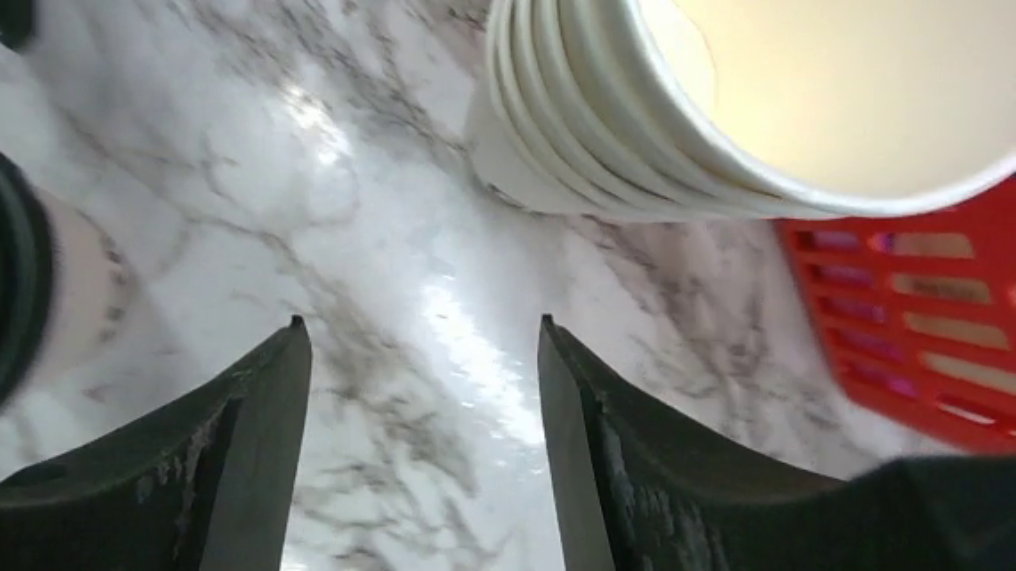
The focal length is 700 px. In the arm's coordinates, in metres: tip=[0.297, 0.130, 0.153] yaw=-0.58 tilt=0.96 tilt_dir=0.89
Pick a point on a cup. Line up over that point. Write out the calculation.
Cup: pixel (2, 285)
Where the gripper would land: (392, 328)
Error right in the picture ~ -0.092 m
Error up in the picture ~ 0.014 m
Picture right, in the arm's axes = (cos(yaw), sin(yaw)) = (cos(-0.58), sin(-0.58)) = (0.836, -0.548)
Picture up, in the arm's axes = (-sin(yaw), cos(yaw)) = (0.548, 0.836)
Move = error right * picture right + error up * picture up = -0.092 * (0.836, -0.548) + 0.014 * (0.548, 0.836) = (-0.069, 0.062) m
Goal = tip + move = (0.297, 0.130) + (-0.069, 0.062) = (0.228, 0.192) m
Distance to move = sqrt((-0.069)**2 + 0.062**2) = 0.093 m
Lined up already (within 0.02 m)? 0.093 >= 0.02, so no
